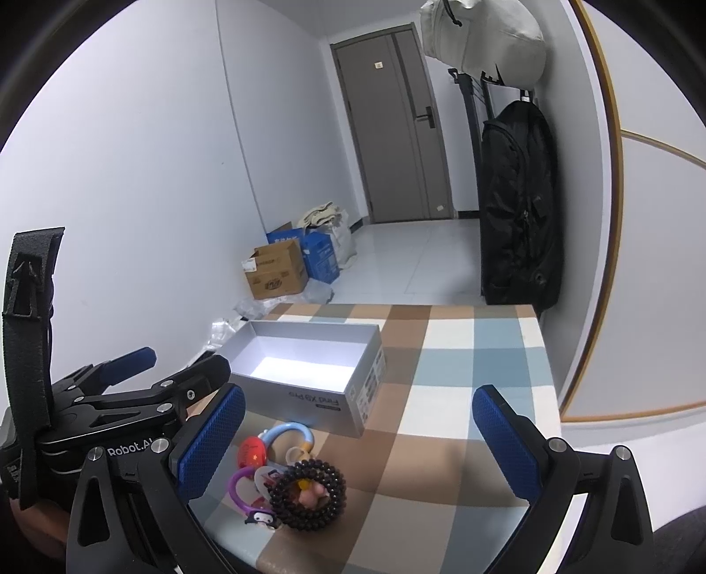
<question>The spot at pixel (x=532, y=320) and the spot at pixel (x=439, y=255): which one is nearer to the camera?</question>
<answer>The spot at pixel (x=532, y=320).</answer>
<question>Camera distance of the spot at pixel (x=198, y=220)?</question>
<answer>1011 millimetres.</answer>
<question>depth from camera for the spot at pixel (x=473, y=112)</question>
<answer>734 millimetres.</answer>
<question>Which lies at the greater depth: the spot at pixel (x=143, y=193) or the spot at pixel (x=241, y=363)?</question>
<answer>The spot at pixel (x=143, y=193).</answer>
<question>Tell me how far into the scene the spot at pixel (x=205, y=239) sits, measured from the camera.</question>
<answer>1060 millimetres.</answer>
